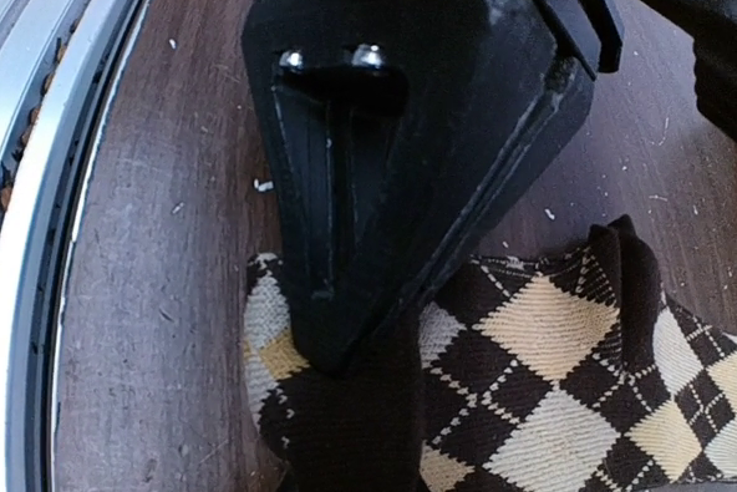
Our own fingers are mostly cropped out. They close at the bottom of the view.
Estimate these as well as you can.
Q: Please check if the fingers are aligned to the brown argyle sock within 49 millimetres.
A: nope
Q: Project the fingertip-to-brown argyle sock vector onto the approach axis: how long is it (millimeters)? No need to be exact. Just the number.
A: 23
